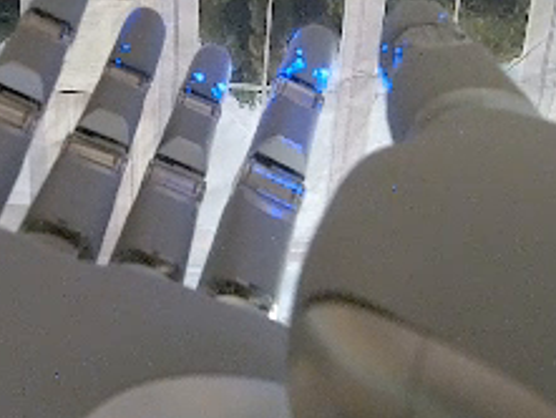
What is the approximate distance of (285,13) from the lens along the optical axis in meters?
0.579

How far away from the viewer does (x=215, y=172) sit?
25.22 inches

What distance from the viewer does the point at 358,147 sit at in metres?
0.643

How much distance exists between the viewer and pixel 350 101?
2.041 feet

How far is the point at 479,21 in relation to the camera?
1.980 feet

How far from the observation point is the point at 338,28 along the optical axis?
590 mm

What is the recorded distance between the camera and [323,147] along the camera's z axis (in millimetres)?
638
